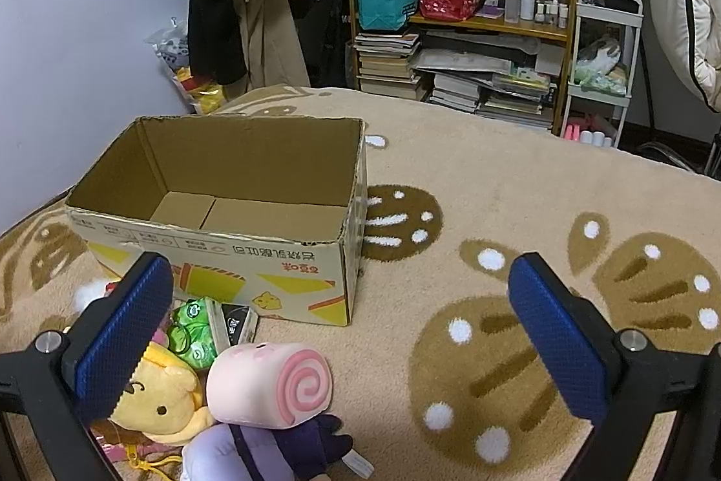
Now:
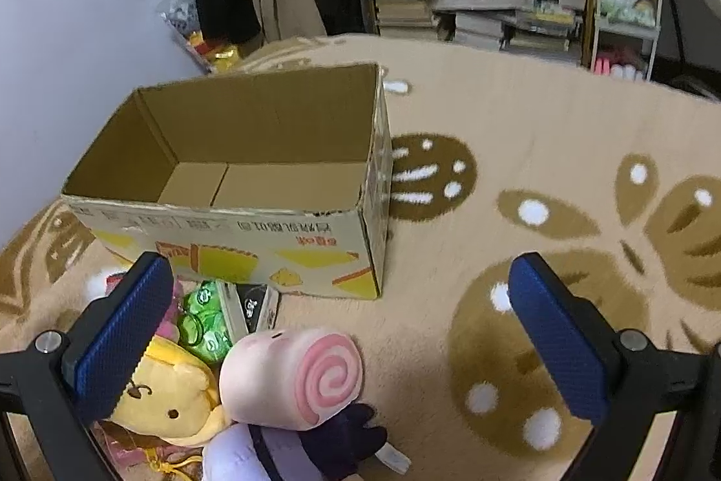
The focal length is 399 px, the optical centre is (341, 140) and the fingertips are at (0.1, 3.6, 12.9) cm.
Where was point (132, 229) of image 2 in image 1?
[129, 245]
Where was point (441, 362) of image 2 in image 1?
[402, 384]
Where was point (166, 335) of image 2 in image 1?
[158, 341]
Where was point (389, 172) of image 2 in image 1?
[363, 217]
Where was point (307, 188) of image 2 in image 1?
[294, 221]
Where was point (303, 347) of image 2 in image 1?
[284, 357]
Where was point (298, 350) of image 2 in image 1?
[279, 359]
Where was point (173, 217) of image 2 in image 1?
[173, 236]
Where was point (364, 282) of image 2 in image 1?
[337, 309]
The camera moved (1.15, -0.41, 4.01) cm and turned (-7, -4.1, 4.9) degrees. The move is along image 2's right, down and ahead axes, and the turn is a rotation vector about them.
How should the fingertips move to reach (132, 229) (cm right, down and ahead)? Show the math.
In image 1: (129, 245)
Lens distortion: large, but it has little effect on this depth
With the camera's turn undone = (129, 245) rotated by (7, 4.1, -4.9) degrees = (176, 207)
Parallax in x = 176 - 132 = 44 px
Pixels from centre = 176 - 341 = -165 px
Depth = (focal length * move right - pixels from centre * move ahead) / parallax = (399 * 1.15 - (-165) * 4.01) / 44 = (458.85 - (-661.65)) / 44 = 1120.5 / 44 = 25.5 cm
Right of the camera ~ -15.1 cm
Down from the camera ~ 6.4 cm
From the fingertips = (right, down, depth) - fingertips = (-15.1, 6.4, 25.5) - (0.1, 3.6, 12.9) = (-15.2, 2.8, 12.6) cm
Between the fingers? no
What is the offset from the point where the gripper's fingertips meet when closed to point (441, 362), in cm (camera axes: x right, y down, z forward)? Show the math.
In image 1: (402, 384)
Lens distortion: too large to triangulate
Depth ~ 22.7 cm
Right of the camera ~ 6.6 cm
Down from the camera ~ 14.5 cm
From the fingertips = (right, down, depth) - fingertips = (6.6, 14.5, 22.7) - (0.1, 3.6, 12.9) = (6.5, 10.9, 9.8) cm
Between the fingers? no
